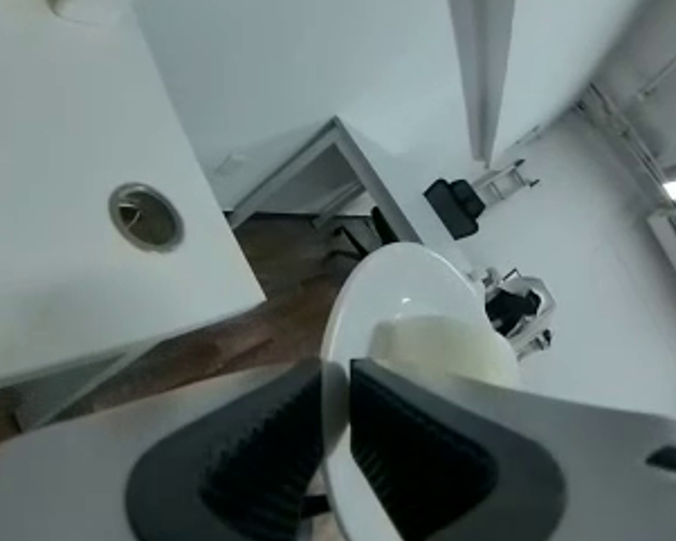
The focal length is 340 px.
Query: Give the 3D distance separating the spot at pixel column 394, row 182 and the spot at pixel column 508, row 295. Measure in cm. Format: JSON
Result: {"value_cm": 194.1}
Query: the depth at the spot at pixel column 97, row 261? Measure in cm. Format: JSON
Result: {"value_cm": 19.6}
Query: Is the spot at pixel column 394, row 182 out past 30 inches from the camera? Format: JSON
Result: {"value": true}
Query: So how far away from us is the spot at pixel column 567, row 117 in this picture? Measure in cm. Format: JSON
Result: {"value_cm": 363.9}
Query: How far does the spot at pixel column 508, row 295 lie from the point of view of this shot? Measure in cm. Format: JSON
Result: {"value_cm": 276.1}
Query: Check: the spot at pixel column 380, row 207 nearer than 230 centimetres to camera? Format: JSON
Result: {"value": true}
